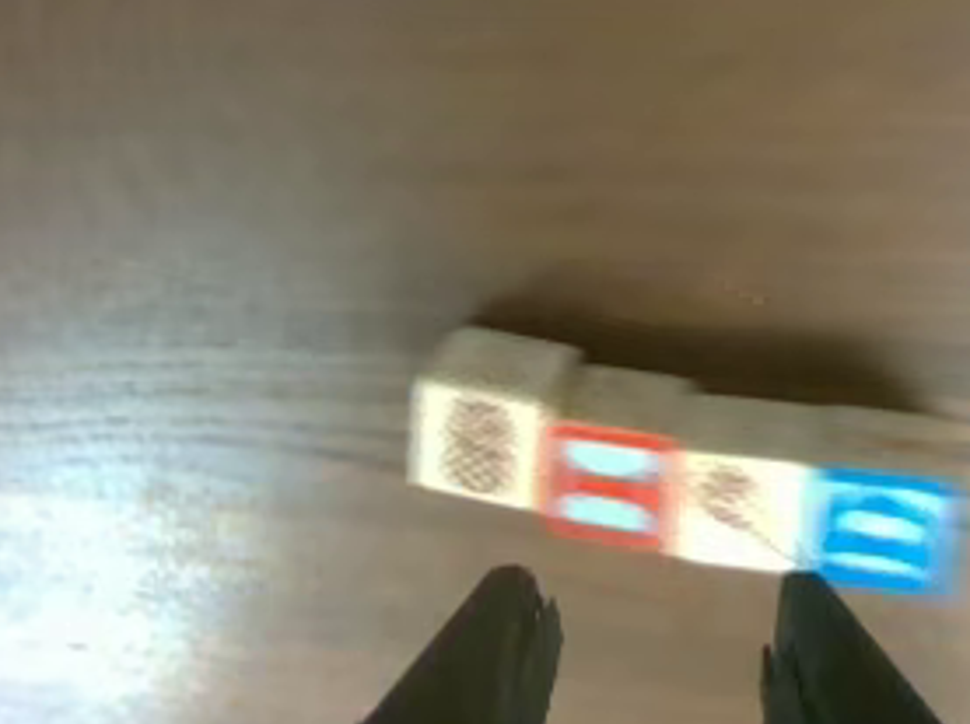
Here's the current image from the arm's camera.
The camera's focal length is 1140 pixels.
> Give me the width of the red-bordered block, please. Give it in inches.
To grasp the red-bordered block, the gripper must open about 1.2 inches.
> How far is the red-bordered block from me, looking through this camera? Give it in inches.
From the viewpoint of this photo, the red-bordered block is 9.8 inches away.
